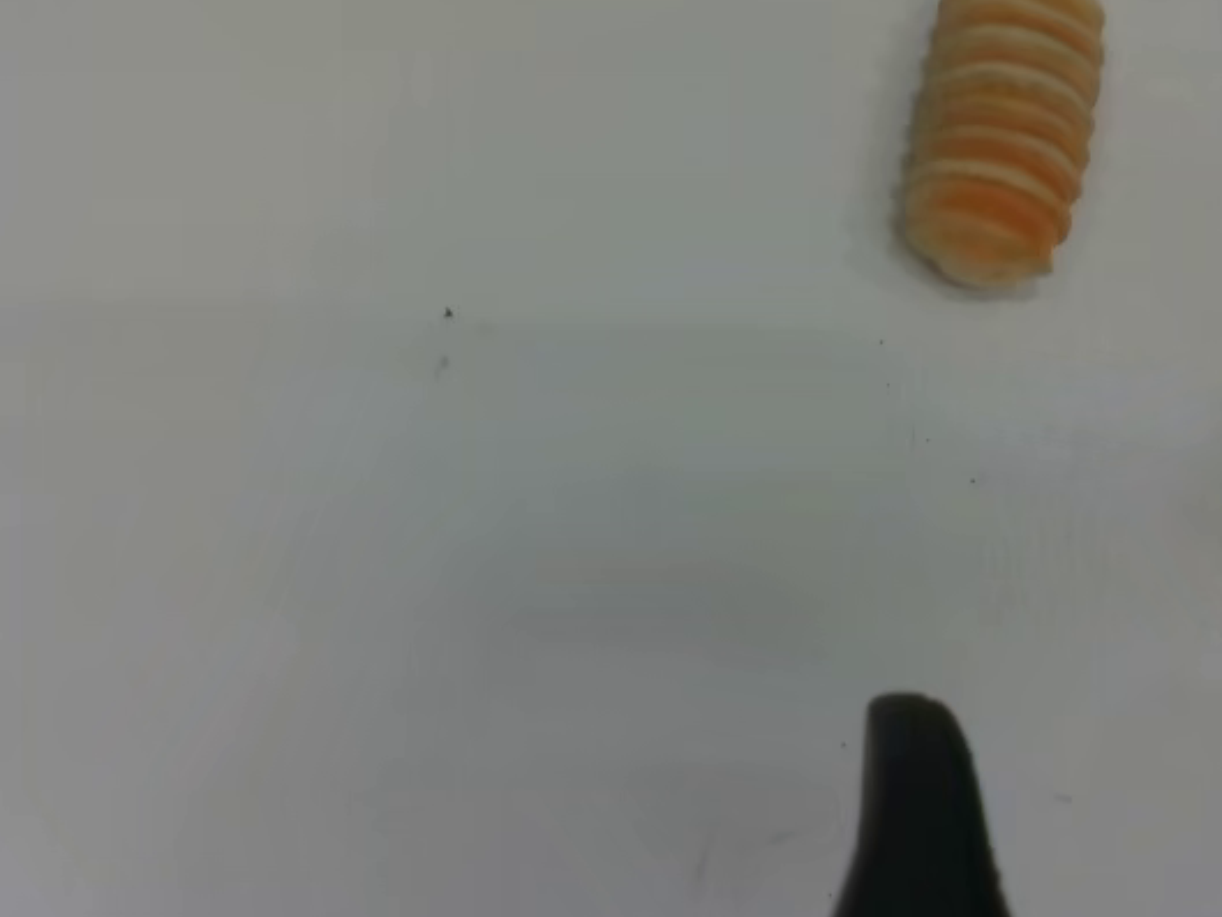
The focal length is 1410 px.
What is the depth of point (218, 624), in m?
0.444
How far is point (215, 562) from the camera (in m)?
0.453
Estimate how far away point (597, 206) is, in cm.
52.1
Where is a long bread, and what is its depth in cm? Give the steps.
Pixel: (1006, 116)
Opposite edges: (915, 104), (1090, 133)
Apparent size = sqrt((1090 - 915)^2 + (133 - 104)^2) = 177 px
True size: about 6.4 cm
Depth = focal length * true size / apparent size = 1410 * 6.4 / 177 = 51.0 cm
